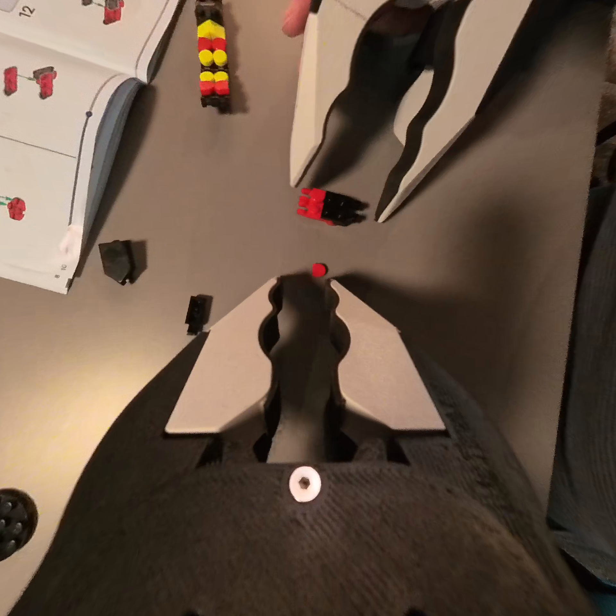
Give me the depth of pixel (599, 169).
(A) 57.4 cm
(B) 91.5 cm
B
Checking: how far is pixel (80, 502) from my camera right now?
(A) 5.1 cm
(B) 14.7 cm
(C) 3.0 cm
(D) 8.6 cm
A
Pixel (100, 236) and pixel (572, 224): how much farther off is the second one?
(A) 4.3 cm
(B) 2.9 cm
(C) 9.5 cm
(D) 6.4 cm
B
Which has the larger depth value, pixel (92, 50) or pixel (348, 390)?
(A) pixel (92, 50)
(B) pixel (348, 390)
A
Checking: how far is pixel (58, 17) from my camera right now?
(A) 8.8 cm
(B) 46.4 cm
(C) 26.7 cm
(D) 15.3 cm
D
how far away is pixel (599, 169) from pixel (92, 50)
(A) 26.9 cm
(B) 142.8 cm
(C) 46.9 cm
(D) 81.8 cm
B
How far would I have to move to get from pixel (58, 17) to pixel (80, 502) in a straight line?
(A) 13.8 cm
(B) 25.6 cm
B
